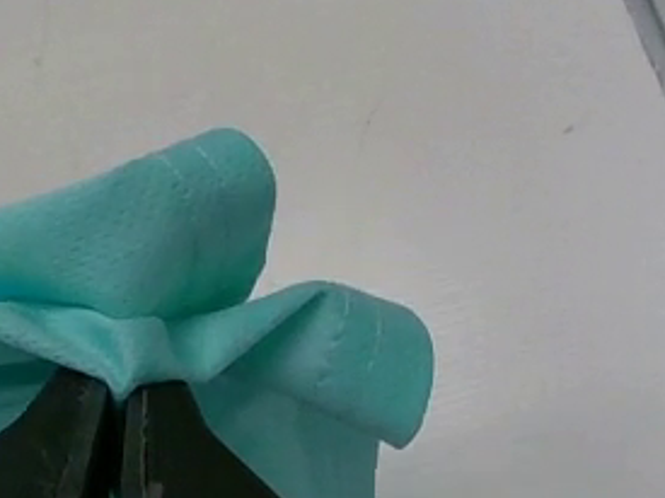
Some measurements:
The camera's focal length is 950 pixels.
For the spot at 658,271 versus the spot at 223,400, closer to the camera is the spot at 223,400.
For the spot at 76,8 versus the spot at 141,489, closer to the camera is the spot at 141,489.
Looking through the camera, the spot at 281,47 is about 21.5 in away.
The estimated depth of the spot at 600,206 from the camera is 19.5 in.
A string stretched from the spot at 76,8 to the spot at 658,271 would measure 14.2 in.
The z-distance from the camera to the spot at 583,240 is 19.3 in.
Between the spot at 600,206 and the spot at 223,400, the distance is 14.9 in.
